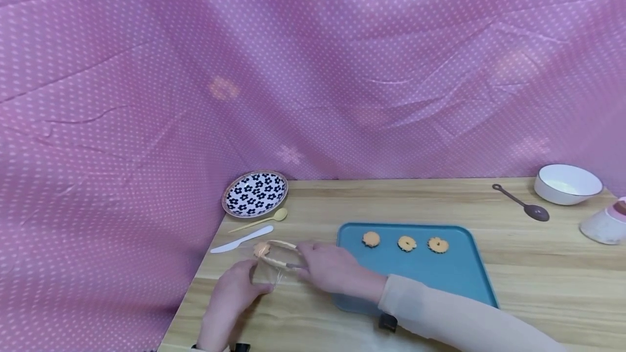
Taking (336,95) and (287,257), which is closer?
(336,95)

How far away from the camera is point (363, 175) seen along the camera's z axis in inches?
28.39

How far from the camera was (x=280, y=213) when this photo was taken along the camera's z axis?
67.6cm

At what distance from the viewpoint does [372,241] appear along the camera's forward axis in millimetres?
558

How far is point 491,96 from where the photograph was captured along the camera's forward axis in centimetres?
48.5

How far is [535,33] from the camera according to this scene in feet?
1.304

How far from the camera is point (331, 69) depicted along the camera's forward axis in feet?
1.530

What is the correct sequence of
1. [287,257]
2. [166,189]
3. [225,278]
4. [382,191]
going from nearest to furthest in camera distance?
[225,278] → [166,189] → [287,257] → [382,191]

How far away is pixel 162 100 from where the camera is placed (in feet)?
1.653

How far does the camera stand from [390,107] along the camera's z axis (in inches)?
19.93

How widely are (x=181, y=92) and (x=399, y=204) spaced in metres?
0.611

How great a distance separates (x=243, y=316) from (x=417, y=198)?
0.521 meters

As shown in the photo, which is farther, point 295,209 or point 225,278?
point 295,209

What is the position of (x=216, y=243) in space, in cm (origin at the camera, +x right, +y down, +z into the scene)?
(-27.4, 20.3, 63.9)

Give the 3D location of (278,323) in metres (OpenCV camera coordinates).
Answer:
(-0.078, 0.331, 0.476)

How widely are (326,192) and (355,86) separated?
0.352 m

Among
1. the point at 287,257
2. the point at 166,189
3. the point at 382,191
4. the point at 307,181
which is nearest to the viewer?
the point at 166,189

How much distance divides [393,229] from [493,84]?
397 mm

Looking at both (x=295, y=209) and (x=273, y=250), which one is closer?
(x=273, y=250)

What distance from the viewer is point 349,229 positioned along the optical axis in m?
0.592

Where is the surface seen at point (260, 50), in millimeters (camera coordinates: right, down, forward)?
(-108, -266, 449)

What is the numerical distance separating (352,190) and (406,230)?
202 mm

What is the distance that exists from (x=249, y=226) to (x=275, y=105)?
14.77 inches
